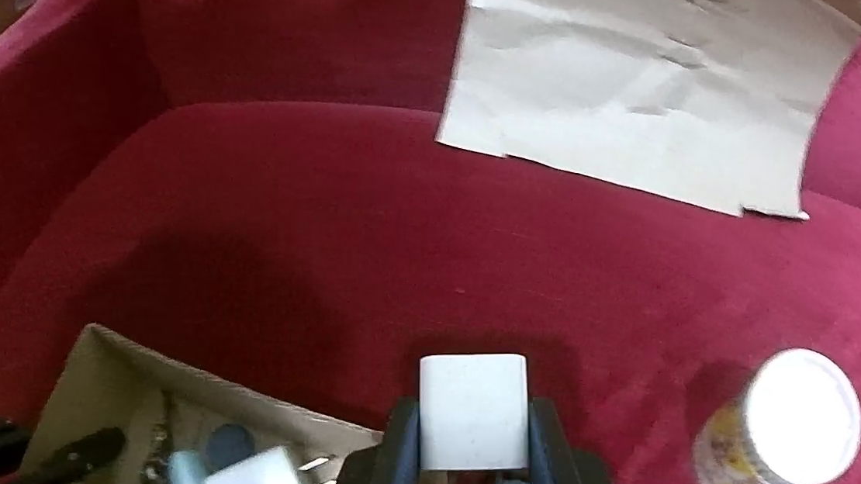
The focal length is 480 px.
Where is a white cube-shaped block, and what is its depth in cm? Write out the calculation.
Location: (474, 410)
Edges: (472, 355), (474, 471)
Size in pixels = √((474 − 472)² + (471 − 355)²) = 116 px
Physical size ≈ 2.9 cm
Depth = focal length × physical size ÷ size in pixels = 480 × 2.9 ÷ 116 = 12.0 cm
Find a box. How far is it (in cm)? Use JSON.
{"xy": [119, 371], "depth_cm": 22.5}
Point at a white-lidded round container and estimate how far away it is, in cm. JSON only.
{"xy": [794, 422], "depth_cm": 16.2}
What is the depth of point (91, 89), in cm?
35.9
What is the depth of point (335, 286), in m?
0.296
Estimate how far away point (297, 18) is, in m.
0.376
